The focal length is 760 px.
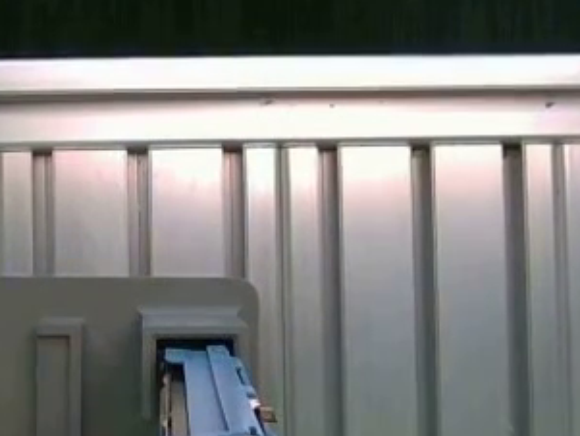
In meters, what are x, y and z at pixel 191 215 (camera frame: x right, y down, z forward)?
(-0.041, -0.001, 0.314)

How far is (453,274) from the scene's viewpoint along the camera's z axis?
33.4 cm

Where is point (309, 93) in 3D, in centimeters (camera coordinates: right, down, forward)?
(0.7, -5.2, 32.5)

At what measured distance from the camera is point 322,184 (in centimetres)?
32.6

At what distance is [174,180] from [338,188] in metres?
0.069

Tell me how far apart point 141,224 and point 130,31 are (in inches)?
33.66

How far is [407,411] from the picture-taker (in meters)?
0.329

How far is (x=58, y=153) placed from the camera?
1.000 feet

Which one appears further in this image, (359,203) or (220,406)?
(359,203)

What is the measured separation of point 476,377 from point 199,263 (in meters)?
0.126

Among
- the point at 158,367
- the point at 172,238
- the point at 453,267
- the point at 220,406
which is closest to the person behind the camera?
the point at 220,406

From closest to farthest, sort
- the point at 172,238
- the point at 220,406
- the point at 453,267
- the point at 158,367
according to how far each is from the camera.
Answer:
the point at 220,406 → the point at 158,367 → the point at 172,238 → the point at 453,267

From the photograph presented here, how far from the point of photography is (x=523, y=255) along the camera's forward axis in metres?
0.341

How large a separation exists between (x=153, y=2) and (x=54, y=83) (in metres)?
0.854

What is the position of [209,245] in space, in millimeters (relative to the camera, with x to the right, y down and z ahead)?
(-34, 12, 315)

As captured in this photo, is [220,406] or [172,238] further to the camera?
[172,238]

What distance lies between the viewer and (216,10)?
1.128 metres

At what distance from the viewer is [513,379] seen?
13.31 inches

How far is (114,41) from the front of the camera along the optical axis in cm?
109.7

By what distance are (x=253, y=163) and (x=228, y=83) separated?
0.113 ft

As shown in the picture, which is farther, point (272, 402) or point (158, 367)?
point (272, 402)

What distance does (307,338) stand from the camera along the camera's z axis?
12.69 inches

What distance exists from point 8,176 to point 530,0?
1.094m
